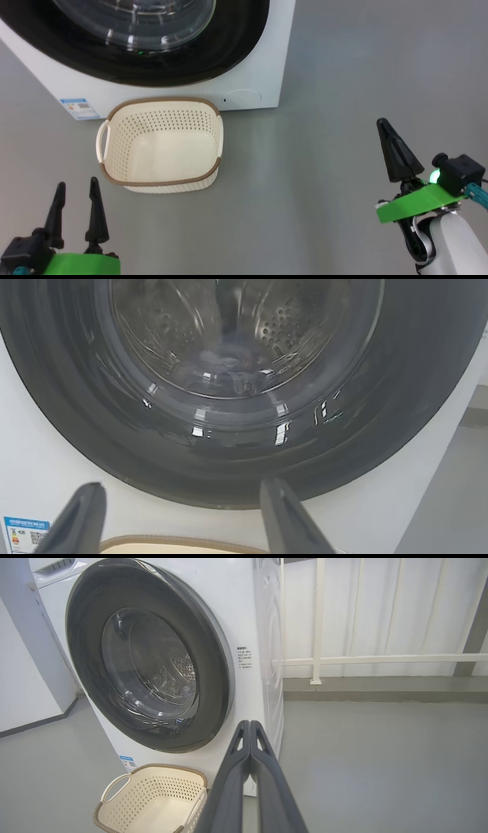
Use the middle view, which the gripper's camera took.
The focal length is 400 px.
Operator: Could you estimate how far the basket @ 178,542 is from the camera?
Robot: About 51 centimeters
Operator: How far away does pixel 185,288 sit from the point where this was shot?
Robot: About 42 centimeters
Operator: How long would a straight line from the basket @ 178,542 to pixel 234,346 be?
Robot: About 26 centimeters
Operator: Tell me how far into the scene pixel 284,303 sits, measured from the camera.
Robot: About 43 centimeters
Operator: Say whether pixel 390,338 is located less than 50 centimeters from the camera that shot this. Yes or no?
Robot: Yes
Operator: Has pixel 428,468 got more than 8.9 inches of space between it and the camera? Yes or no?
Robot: Yes
